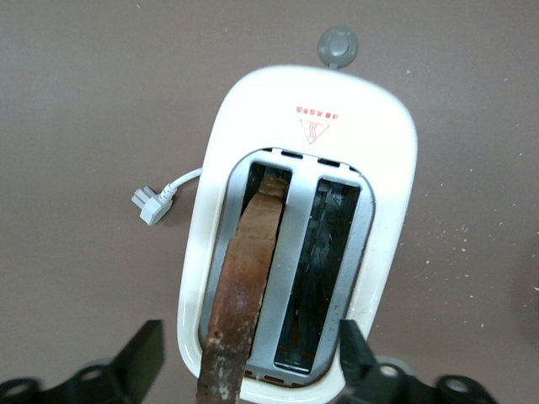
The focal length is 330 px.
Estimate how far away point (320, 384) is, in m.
0.209
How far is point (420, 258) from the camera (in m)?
0.353
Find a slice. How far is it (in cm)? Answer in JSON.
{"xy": [252, 252], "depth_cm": 14.0}
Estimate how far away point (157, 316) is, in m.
0.396
